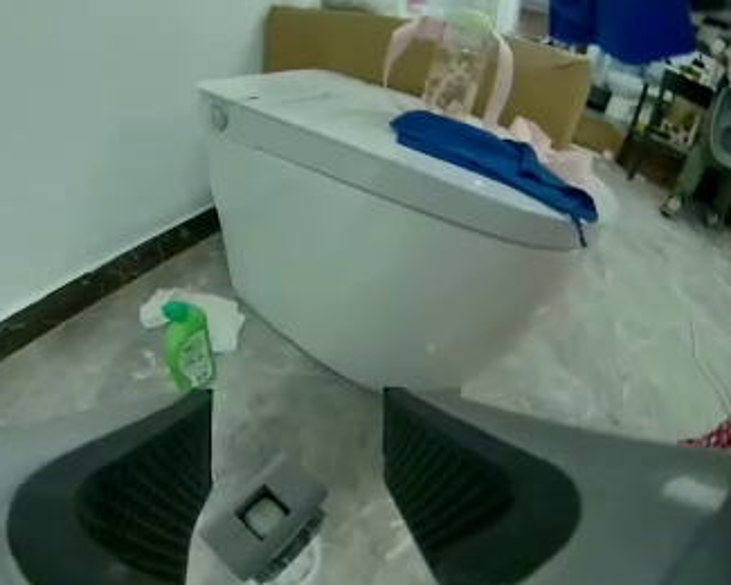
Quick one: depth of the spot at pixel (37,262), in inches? 20.1 inches.
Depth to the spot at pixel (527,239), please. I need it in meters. 0.367 meters.
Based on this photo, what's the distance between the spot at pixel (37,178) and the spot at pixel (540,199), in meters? 0.816 meters.
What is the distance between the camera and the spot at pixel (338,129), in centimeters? 41.2 centimeters.
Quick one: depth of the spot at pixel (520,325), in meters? 0.483 meters.
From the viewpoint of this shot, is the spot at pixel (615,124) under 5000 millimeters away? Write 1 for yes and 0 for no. 1
